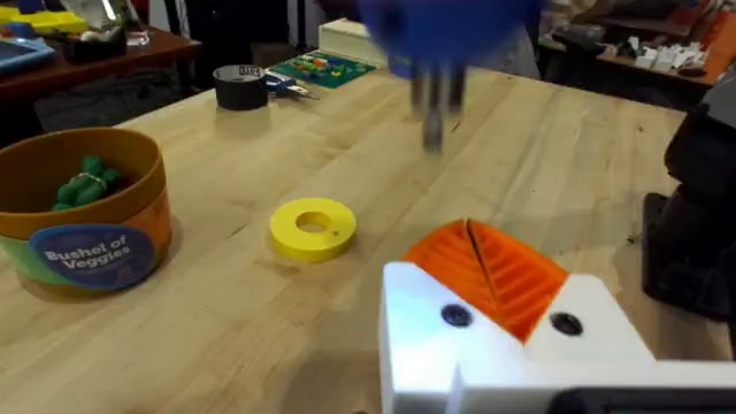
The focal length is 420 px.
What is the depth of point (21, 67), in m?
1.04
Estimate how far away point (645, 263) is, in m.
0.42
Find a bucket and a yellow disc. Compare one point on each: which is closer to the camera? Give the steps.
Bucket: pixel (90, 247), depth ~ 31.6 cm
Yellow disc: pixel (313, 222), depth ~ 45.0 cm
Compare the depths: 31.6 < 45.0
Answer: bucket
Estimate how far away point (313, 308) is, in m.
0.36
